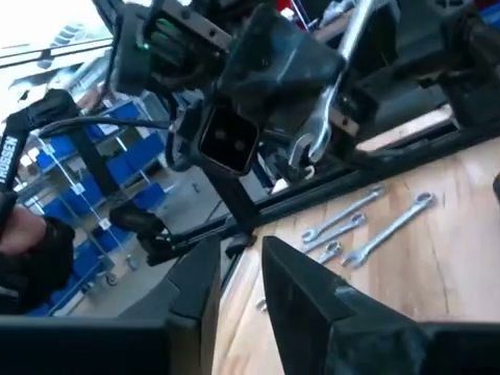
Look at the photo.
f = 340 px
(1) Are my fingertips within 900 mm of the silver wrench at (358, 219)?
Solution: Yes.
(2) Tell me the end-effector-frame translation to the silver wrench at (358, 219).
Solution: Right: 175 mm, down: 128 mm, forward: 287 mm.
